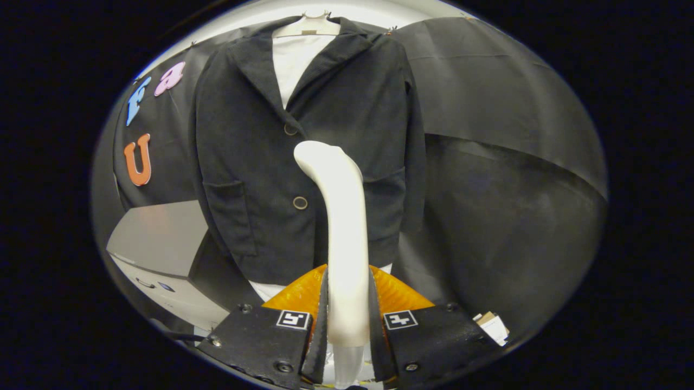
Distance of the spot at pixel 291,74 from the lens? (in cm) ~18.5 cm
How far away from the viewer does the spot at pixel 481,196 sit? (in cm) ~41.9 cm
Which of the spot at pixel 459,256 or the spot at pixel 409,168 is the shorter distance from the camera? The spot at pixel 409,168
